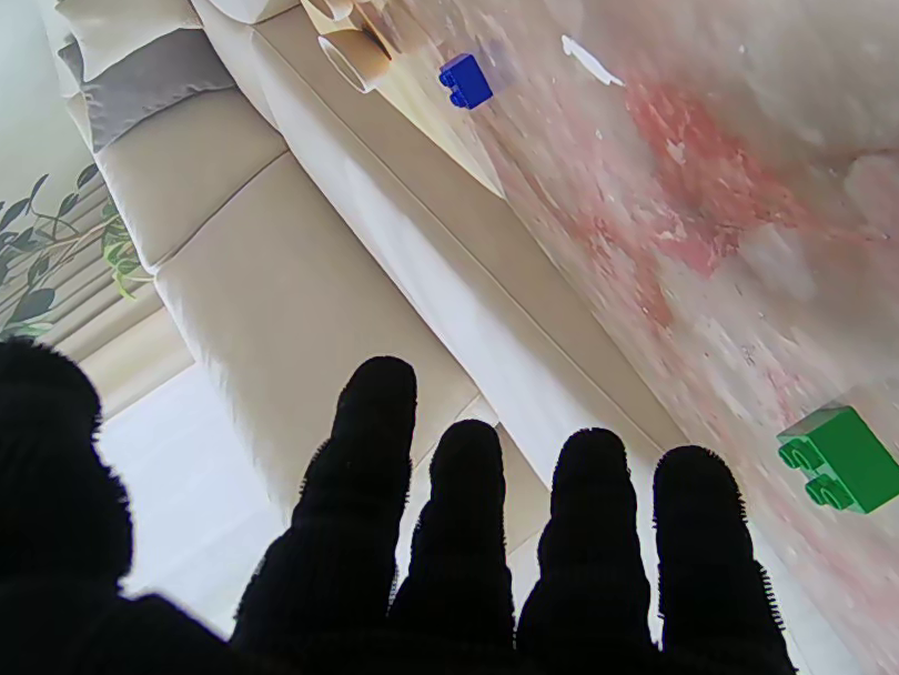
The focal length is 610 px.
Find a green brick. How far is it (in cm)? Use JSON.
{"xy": [841, 457], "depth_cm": 21.1}
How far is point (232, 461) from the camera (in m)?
0.59
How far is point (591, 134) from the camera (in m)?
0.29
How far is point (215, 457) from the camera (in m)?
0.59
